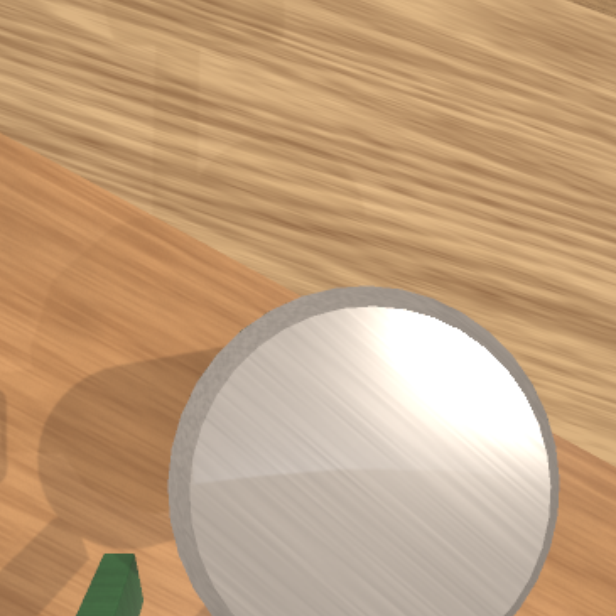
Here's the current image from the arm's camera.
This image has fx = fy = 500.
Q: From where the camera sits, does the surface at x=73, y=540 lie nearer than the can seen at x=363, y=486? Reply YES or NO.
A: NO.
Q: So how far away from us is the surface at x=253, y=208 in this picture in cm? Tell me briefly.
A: The depth is 20.7 cm.
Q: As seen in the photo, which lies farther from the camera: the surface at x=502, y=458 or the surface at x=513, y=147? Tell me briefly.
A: I think the surface at x=513, y=147.
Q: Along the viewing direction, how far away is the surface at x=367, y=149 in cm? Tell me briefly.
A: 21.5 cm.
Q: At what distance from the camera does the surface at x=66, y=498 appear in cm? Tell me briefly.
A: Estimated at 18.5 cm.
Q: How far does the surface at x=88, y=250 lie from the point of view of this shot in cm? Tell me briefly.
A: Around 19.8 cm.
